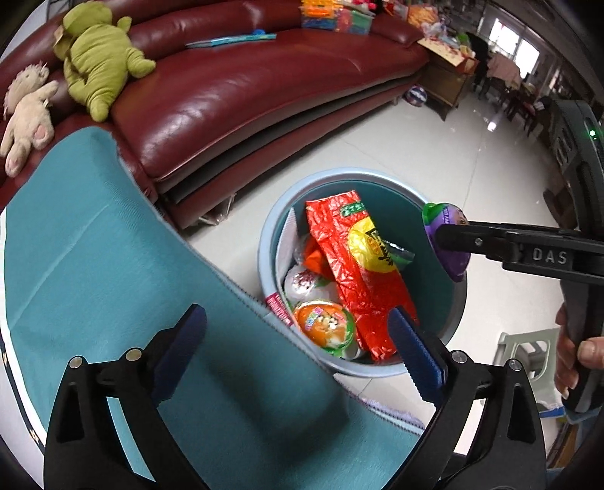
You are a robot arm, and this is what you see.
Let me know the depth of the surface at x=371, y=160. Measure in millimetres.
About 916mm.

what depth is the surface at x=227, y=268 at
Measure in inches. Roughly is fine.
About 26in.

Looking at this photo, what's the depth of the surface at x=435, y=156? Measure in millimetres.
About 1000mm.

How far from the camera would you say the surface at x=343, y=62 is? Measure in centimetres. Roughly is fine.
About 57cm.

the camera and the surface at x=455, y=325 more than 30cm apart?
No.

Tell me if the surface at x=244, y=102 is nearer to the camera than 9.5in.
No.

